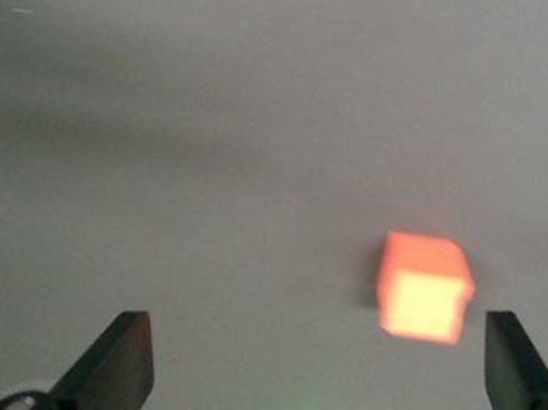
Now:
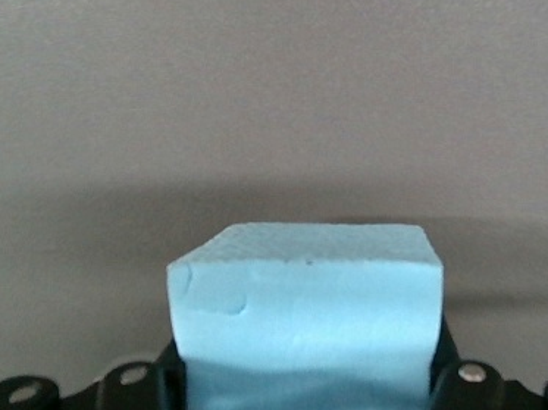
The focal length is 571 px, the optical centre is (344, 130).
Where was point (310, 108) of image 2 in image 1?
[480, 8]
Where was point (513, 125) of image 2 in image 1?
out of view
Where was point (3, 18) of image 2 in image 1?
out of view
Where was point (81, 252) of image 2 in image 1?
[351, 42]
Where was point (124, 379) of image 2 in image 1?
on the gripper
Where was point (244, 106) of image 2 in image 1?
out of view
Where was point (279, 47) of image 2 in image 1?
out of view
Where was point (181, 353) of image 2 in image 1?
on the gripper
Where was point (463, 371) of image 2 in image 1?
on the gripper
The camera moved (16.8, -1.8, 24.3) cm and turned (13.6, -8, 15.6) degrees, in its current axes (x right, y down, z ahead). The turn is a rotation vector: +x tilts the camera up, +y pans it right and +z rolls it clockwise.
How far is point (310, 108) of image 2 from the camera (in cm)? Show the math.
In image 1: (480, 8)
Lens distortion: small
Corrected for the turn = (480, 8) rotated by (-13.6, 8, -15.6) degrees = (541, 99)
Shift in x = 541 - 310 = 231 px
Pixels from centre = 541 - 344 = 197 px
Depth = (focal length * move right - pixels from centre * move ahead) / shift = (571 * 16.8 - 197 * 24.3) / 231 = (9592.8 - 4787.1) / 231 = 4805.7 / 231 = 20.8 cm
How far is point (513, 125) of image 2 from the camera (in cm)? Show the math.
In image 1: out of view, so can't triangulate
Depth: about 20.4 cm
